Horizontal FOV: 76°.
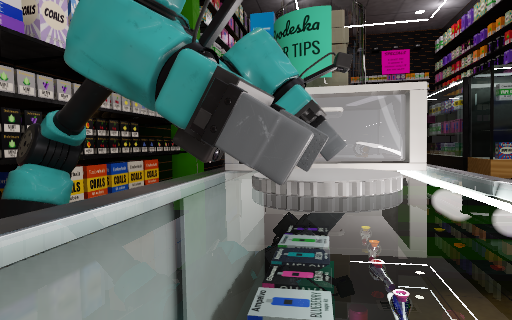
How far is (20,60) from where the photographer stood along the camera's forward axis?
5.002ft

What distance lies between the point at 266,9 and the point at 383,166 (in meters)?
5.892

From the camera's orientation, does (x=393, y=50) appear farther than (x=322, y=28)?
Yes

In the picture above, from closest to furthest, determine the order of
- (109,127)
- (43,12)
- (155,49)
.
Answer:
(155,49) < (43,12) < (109,127)

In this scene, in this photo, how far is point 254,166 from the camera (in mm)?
209

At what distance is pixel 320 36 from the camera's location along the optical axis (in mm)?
639

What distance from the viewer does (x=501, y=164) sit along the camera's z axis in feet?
9.576

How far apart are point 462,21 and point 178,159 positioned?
5.239 metres

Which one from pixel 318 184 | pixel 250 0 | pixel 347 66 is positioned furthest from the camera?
pixel 250 0

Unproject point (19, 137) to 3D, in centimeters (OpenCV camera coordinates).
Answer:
(-88.1, -8.4, 122.6)

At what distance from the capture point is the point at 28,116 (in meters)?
1.268

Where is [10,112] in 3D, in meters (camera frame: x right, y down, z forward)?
(-0.887, -0.172, 1.190)

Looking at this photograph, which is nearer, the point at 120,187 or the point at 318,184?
the point at 318,184

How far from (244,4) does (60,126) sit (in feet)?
17.721

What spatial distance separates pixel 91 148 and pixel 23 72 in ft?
1.508

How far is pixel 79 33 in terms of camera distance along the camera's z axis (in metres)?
0.267

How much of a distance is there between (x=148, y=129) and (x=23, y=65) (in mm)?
1172

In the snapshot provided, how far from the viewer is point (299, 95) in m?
0.476

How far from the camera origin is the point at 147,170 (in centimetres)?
213.0

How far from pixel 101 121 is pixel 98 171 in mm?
256

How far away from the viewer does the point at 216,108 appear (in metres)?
0.211

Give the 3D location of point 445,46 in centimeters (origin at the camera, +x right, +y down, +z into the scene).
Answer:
(354.2, -212.2, 615.5)

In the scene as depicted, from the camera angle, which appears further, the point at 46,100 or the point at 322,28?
the point at 46,100
